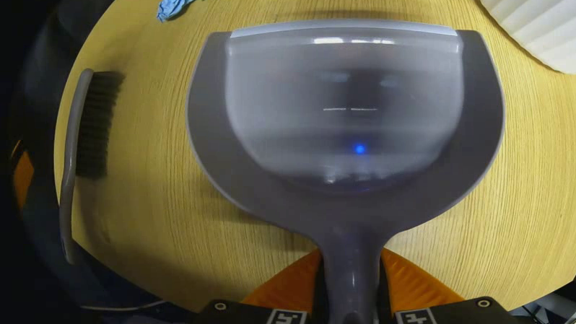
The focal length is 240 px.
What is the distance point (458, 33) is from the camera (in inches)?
4.47

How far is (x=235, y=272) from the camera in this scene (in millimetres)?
183

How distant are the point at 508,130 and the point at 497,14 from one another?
0.136 meters

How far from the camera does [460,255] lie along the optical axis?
132 mm

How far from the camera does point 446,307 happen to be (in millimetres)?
53

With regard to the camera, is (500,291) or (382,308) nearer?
(382,308)

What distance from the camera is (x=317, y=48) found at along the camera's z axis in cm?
14.8

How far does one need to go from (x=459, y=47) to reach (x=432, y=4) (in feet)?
0.263

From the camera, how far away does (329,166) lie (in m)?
0.155

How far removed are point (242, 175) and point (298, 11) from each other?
0.174 m

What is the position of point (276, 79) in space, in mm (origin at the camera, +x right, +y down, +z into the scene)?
(-11, -69, 162)

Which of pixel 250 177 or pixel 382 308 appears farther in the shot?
pixel 250 177

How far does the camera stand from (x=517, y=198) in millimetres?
118

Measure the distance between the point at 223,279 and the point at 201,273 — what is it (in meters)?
0.026

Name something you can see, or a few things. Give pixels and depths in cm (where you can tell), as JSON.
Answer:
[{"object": "desktop", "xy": [559, 170]}, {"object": "grey dustpan", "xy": [346, 102], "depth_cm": 15.2}, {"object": "bin", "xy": [563, 5]}, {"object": "blue paper ball", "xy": [175, 2]}, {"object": "broom", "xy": [81, 131]}]

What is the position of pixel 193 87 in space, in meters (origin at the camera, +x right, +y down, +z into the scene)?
(-0.070, -0.057, 0.147)

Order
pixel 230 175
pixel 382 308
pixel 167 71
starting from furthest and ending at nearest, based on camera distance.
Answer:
pixel 167 71, pixel 230 175, pixel 382 308

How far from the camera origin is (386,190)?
0.144 metres
